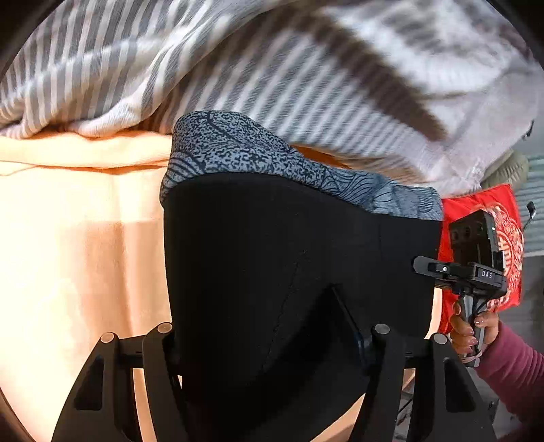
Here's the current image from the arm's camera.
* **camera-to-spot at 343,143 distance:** 7 inches
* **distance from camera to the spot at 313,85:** 5 inches
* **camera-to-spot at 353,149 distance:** 8 inches
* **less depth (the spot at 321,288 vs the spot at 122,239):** The spot at 321,288
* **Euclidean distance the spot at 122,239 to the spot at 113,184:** 2 inches
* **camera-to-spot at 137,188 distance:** 6 inches
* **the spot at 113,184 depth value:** 5 inches
